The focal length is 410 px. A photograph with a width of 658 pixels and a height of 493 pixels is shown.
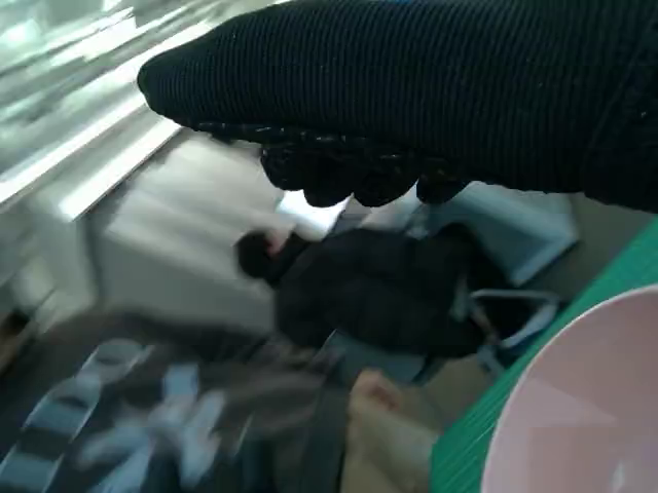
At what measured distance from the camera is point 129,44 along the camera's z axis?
335.0 cm

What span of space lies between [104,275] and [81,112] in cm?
126.8

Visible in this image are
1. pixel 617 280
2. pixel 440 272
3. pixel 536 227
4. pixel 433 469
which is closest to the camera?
pixel 617 280

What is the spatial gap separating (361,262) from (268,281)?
402 mm

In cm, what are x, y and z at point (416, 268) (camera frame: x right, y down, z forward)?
(27.1, 7.1, 125.6)

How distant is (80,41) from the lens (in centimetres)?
293.7

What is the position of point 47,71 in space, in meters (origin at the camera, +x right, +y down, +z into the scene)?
(-1.867, -1.161, 2.748)

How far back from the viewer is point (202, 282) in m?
3.047

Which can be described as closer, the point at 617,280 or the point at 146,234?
the point at 617,280

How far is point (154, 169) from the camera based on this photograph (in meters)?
3.407

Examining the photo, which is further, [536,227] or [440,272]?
[536,227]

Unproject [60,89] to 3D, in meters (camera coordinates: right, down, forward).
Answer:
(-1.855, -1.079, 2.854)

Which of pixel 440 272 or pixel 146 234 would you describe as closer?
pixel 440 272

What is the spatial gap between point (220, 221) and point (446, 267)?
233.1 centimetres

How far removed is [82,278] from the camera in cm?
329.6

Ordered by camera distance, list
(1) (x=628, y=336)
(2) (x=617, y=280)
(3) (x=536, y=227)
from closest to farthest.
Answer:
(1) (x=628, y=336)
(2) (x=617, y=280)
(3) (x=536, y=227)

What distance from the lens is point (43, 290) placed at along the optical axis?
11.488 ft

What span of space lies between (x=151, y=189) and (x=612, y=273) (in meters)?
3.392

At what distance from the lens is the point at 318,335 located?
1.335 meters

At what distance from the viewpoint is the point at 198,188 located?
11.166 ft

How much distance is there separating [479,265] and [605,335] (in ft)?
4.734

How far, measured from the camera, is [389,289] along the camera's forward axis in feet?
4.016

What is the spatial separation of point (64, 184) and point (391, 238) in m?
2.698
